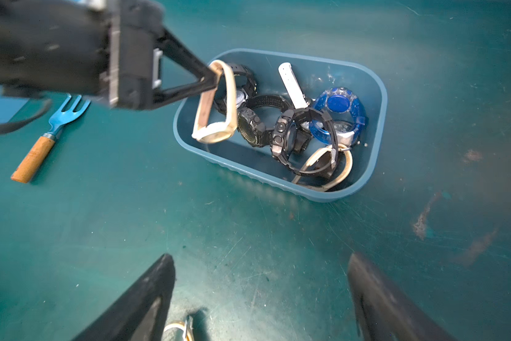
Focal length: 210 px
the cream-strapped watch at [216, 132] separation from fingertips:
6.4 inches
